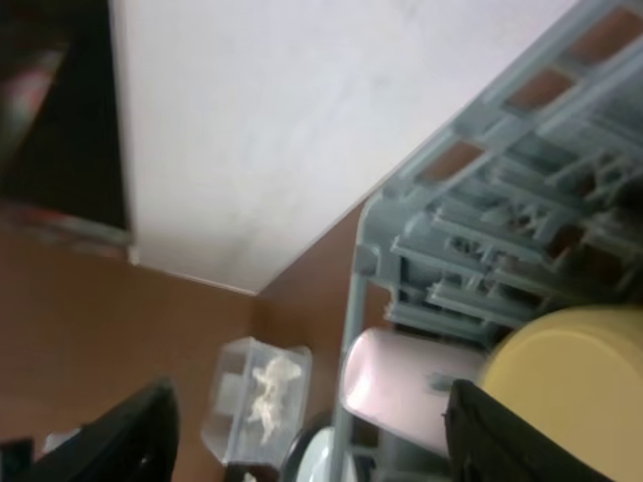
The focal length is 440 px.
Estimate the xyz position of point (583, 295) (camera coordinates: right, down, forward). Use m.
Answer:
(0.149, 0.031, 0.251)

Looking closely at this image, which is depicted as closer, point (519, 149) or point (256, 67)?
point (519, 149)

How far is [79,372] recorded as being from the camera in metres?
1.10

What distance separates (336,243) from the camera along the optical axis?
742 mm

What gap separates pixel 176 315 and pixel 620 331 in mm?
1204

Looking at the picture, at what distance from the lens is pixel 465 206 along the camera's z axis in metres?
0.35

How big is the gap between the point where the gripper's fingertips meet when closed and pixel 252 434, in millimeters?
652

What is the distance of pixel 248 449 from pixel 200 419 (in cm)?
58.8

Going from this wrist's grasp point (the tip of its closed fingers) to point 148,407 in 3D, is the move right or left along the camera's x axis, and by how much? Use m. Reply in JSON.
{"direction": "left", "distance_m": 0.029}

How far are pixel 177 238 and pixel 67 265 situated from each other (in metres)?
0.40

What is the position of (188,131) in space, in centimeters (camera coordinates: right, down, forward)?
(-18.8, -15.4, 60.7)

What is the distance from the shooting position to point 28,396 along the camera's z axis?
104.2 centimetres

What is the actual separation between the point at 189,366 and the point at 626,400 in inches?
46.92

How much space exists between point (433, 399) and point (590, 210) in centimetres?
15.2

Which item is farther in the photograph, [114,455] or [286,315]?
[286,315]

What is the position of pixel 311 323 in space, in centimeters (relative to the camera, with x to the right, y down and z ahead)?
(-1.8, 14.2, 75.3)

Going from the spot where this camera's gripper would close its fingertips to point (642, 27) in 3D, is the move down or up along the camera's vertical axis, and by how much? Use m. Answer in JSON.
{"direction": "up", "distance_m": 0.133}

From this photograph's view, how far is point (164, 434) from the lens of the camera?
8.6cm

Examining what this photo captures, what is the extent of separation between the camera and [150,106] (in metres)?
0.57

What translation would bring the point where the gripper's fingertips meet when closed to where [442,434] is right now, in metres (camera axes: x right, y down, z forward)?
(0.080, 0.088, 0.182)

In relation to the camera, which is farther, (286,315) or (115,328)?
(115,328)

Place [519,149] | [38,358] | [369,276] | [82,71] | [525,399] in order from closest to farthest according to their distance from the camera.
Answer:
[525,399], [519,149], [369,276], [82,71], [38,358]

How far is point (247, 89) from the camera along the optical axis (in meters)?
0.51

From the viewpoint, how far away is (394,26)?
396 mm

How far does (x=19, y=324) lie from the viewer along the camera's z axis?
107.6 cm

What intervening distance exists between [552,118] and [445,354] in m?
0.16

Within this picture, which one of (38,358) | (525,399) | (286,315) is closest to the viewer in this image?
(525,399)
